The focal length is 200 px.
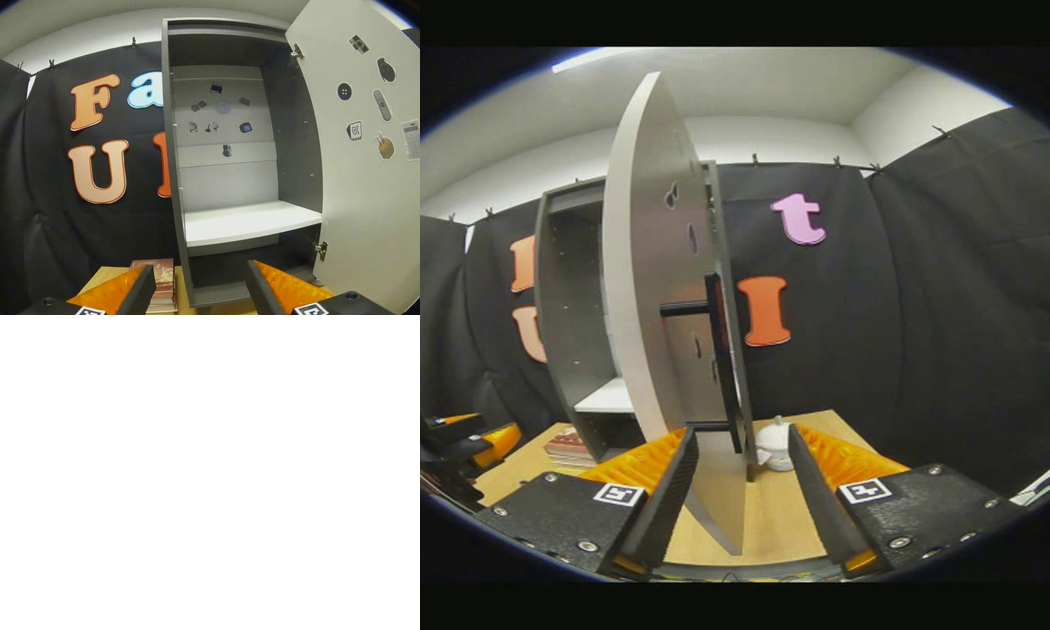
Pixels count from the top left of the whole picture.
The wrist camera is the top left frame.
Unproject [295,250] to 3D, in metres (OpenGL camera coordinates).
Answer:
(0.310, -0.360, -0.567)

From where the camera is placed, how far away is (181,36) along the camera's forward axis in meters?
0.435

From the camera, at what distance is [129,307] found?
0.224 feet

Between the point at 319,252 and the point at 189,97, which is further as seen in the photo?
the point at 189,97

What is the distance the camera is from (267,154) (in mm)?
760

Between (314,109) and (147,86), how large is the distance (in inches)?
32.01

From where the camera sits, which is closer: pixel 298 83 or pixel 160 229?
pixel 298 83

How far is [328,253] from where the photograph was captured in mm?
382

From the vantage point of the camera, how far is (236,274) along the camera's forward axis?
0.500 metres

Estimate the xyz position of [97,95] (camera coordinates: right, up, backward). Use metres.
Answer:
(-0.587, 0.396, -0.875)

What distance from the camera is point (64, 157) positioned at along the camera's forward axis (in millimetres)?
807

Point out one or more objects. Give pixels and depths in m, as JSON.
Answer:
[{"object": "cabinet", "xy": [233, 159], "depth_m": 0.739}]

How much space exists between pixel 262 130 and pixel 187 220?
493mm

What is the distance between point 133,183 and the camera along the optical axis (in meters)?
0.849

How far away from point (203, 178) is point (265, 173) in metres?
0.248

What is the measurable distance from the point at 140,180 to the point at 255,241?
0.589 meters

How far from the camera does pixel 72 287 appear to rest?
0.653m

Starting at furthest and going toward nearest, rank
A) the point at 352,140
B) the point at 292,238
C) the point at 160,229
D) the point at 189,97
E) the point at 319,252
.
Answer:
the point at 160,229 > the point at 189,97 > the point at 292,238 > the point at 319,252 > the point at 352,140
